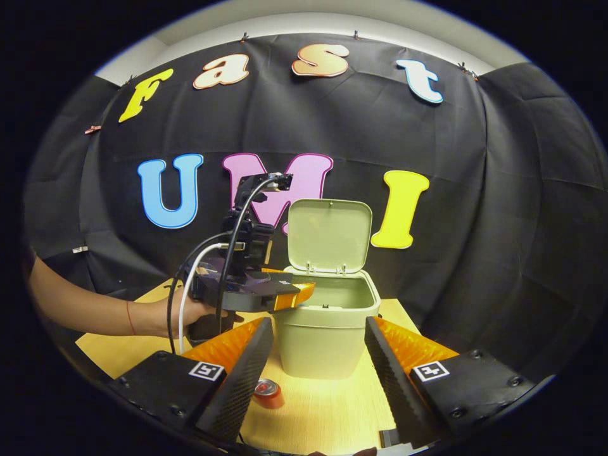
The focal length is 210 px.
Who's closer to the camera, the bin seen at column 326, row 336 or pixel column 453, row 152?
the bin seen at column 326, row 336
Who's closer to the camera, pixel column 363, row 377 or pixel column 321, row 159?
pixel column 363, row 377
